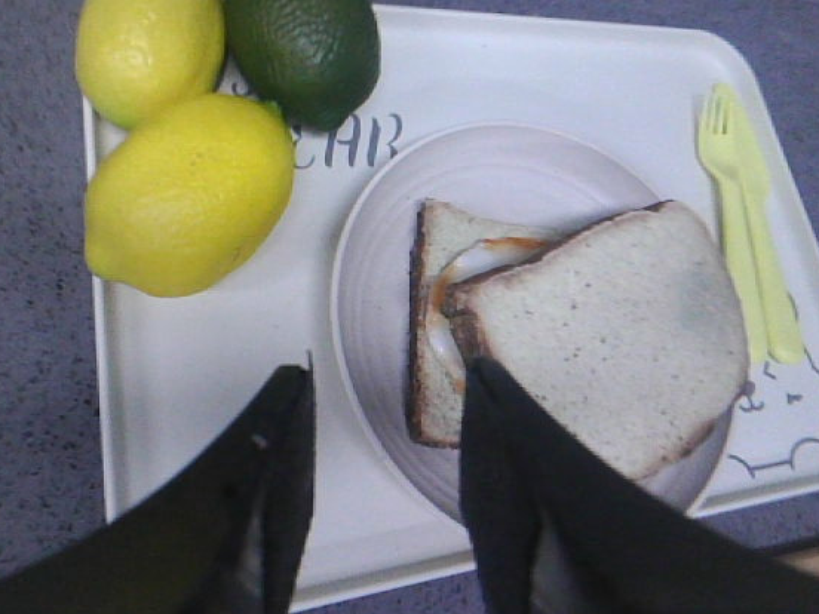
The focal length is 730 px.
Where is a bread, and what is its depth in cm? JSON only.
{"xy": [617, 328], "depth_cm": 29.6}
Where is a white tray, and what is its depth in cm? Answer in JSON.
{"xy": [183, 361], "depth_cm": 28.6}
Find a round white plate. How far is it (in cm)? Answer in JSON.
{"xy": [509, 172], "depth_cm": 36.3}
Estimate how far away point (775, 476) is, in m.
0.355
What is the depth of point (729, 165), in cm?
41.7
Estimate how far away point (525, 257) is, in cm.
32.0
